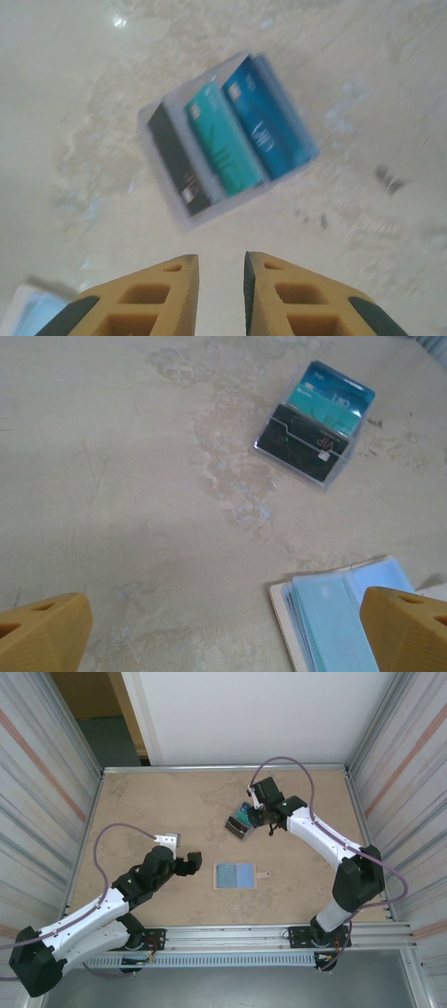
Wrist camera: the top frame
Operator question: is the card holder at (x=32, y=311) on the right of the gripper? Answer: no
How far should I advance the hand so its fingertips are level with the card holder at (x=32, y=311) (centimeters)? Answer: 8.4
